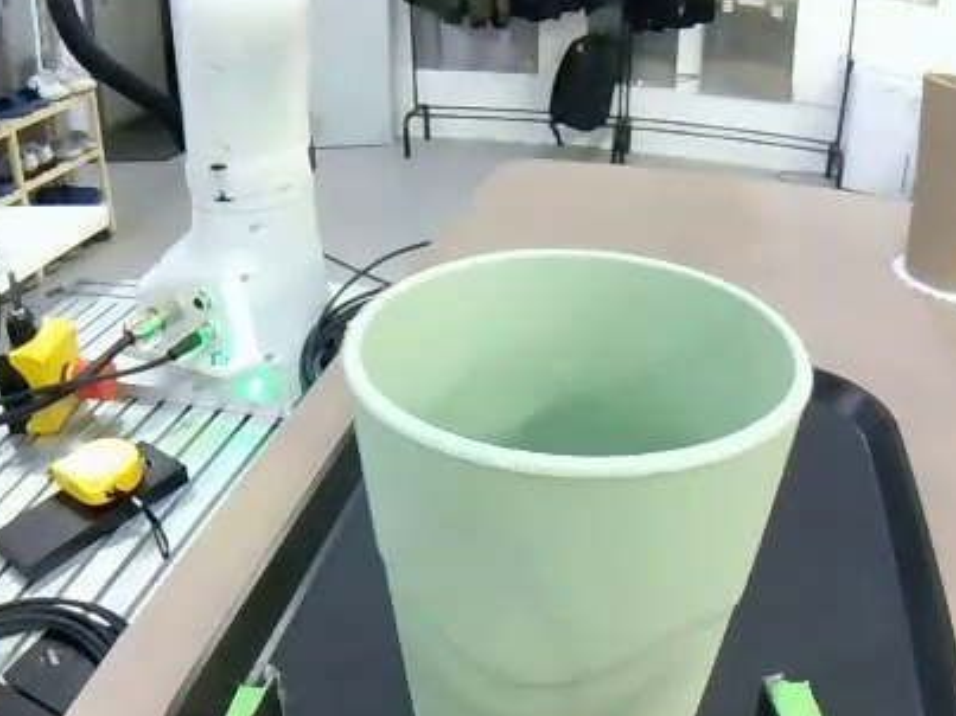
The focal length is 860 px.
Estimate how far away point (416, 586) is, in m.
0.158
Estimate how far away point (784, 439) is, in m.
0.139
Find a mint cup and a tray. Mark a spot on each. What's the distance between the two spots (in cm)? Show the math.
Mint cup: at (577, 420), depth ≈ 20.8 cm
Tray: at (845, 612), depth ≈ 31.6 cm
Gap across the image ≈ 13.6 cm
Depth gap = 31.6 − 20.8 = 10.8 cm
Straight-line distance = √(gap across the image² + depth gap²) = √(13.6² + 10.8²) = 17.4 cm
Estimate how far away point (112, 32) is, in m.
3.908
